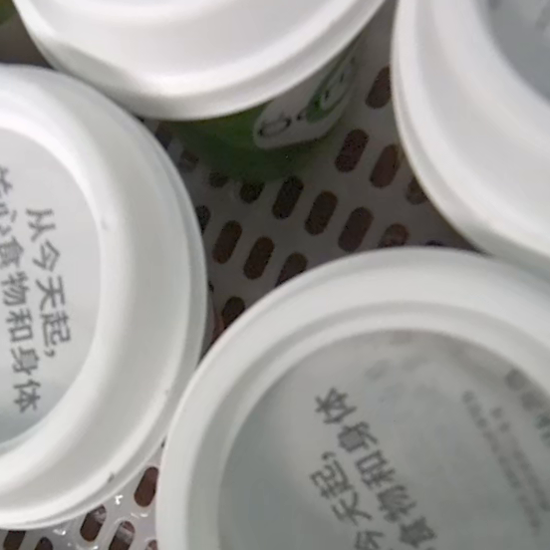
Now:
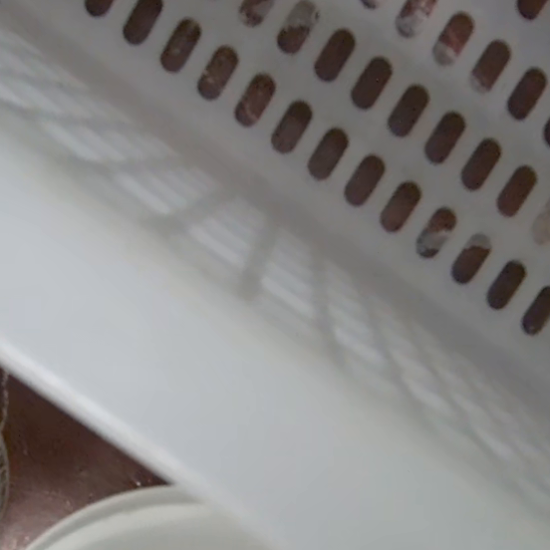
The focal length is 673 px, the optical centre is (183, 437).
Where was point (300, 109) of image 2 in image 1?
out of view
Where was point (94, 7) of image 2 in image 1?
out of view
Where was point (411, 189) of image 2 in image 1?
out of view
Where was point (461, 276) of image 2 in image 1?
out of view
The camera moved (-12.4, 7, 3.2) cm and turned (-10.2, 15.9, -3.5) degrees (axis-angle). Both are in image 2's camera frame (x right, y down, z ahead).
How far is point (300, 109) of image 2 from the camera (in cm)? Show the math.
In image 1: out of view, so can't triangulate
Depth by eye ~ 14.4 cm
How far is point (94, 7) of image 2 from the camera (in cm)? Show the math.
In image 1: out of view, so can't triangulate
Depth by eye ~ 14.3 cm
